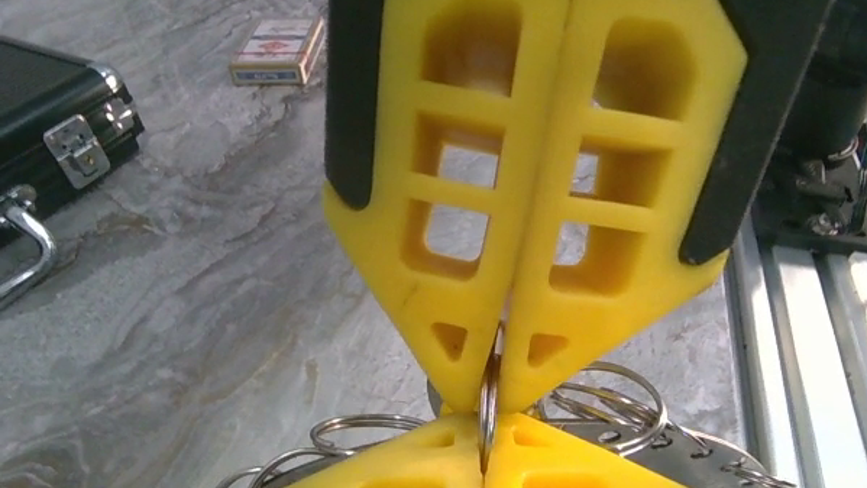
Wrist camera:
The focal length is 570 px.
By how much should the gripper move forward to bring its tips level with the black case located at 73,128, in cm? 25.7 centimeters.
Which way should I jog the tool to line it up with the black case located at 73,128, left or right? Left.
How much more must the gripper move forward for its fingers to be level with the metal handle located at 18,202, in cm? 22.0 centimeters.
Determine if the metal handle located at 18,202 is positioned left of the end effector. Yes.
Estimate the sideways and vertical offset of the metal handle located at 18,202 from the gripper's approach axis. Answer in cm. 25.8 centimeters left, then 5.0 centimeters down.
